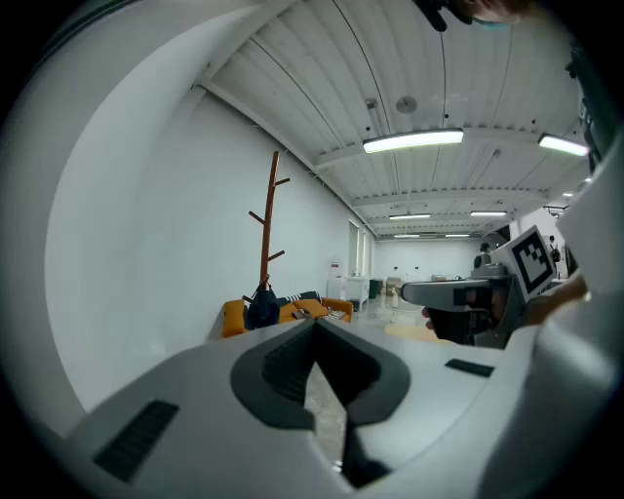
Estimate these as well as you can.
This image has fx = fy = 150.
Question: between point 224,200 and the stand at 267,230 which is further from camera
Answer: point 224,200

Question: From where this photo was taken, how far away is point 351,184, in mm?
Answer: 2735 millimetres

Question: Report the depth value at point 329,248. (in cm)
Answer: 266.9 centimetres

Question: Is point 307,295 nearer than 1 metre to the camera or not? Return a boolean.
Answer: false

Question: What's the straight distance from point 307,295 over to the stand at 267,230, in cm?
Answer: 161.5 centimetres

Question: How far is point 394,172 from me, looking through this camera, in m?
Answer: 2.162 metres

